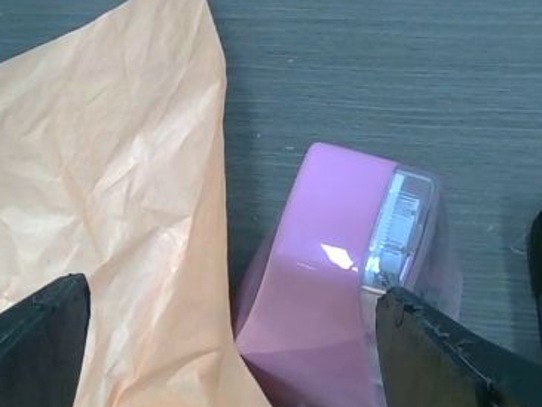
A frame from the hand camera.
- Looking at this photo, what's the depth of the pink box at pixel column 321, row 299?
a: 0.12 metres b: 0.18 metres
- b
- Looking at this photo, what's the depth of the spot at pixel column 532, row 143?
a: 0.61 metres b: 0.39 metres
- b
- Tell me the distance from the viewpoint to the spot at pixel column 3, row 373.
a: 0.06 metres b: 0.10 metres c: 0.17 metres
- b
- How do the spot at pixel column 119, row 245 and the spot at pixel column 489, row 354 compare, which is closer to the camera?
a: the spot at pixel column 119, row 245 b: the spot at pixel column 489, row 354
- b
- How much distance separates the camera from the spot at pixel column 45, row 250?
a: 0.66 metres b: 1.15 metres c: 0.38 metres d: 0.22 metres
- c
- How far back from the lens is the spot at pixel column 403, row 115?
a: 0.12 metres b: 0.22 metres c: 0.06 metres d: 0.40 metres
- d
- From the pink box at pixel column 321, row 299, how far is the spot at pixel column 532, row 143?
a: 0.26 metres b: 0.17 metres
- a
